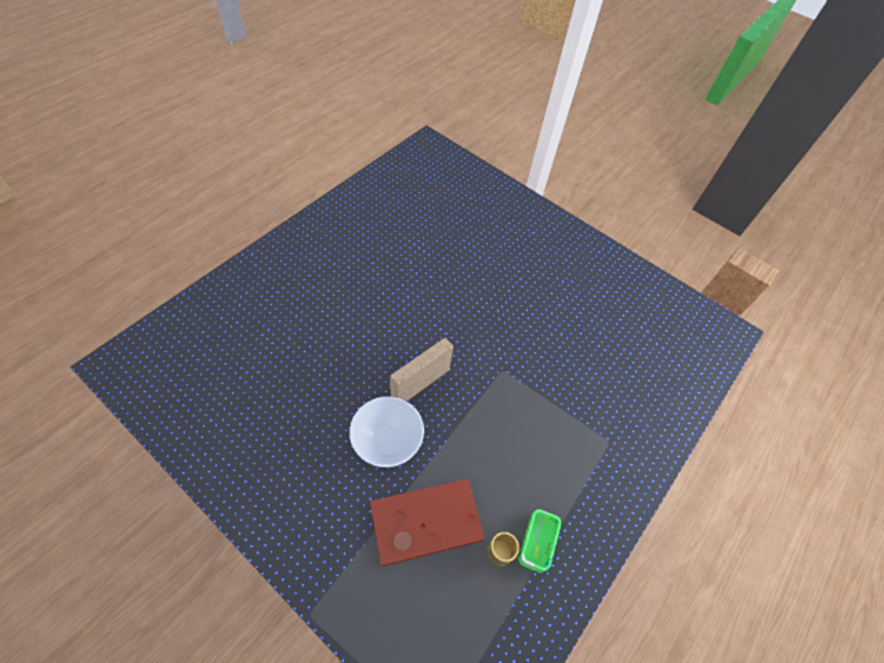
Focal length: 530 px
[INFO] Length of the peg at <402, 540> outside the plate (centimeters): 0.7
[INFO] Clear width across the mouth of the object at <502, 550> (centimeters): 4.6
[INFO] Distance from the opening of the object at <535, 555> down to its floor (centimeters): 2.8
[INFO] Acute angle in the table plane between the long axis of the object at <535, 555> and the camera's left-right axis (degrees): 69
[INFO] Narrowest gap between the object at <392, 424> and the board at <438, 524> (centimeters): 5.9
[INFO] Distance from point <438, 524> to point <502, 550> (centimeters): 13.5
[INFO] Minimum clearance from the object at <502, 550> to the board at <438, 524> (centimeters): 1.2
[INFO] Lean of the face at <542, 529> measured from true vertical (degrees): 90
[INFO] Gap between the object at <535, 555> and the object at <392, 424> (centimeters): 26.5
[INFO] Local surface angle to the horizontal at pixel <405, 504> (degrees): 2
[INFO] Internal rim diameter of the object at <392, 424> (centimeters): 14.8
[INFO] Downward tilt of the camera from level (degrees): 58
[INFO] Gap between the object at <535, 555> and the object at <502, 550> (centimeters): 1.3
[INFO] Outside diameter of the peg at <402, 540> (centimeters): 3.4
